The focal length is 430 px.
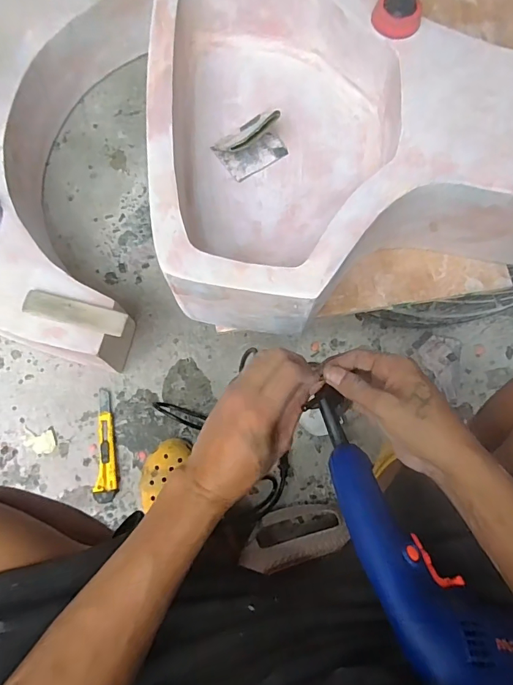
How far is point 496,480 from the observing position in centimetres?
31.7

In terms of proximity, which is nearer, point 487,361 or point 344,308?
point 344,308

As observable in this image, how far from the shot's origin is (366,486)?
0.356 m

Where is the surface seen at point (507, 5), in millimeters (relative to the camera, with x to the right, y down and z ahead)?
(358, -481, 610)

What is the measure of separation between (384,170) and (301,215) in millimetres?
102

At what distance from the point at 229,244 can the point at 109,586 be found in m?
0.329

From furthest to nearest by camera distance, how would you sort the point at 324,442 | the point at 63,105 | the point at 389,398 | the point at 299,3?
the point at 63,105, the point at 324,442, the point at 299,3, the point at 389,398

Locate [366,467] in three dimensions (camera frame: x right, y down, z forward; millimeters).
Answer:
(96, 110, 374)

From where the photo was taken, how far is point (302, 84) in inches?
19.98

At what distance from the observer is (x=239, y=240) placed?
1.516 ft

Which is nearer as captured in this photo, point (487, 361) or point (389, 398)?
point (389, 398)

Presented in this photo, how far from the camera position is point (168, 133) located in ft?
1.318

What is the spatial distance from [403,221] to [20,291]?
54.8 centimetres

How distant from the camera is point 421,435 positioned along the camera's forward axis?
0.337m

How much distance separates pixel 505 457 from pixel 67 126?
0.958 metres

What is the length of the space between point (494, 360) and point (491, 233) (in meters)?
0.374

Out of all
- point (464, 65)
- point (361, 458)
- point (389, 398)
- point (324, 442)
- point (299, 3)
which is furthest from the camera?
point (324, 442)

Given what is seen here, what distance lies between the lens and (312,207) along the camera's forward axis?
0.474 meters

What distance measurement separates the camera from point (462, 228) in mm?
461

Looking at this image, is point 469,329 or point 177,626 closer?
point 177,626

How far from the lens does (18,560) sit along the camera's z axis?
0.330 m

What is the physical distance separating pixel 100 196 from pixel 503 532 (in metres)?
0.839

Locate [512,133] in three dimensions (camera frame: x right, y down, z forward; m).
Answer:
(0.242, -0.197, 0.405)
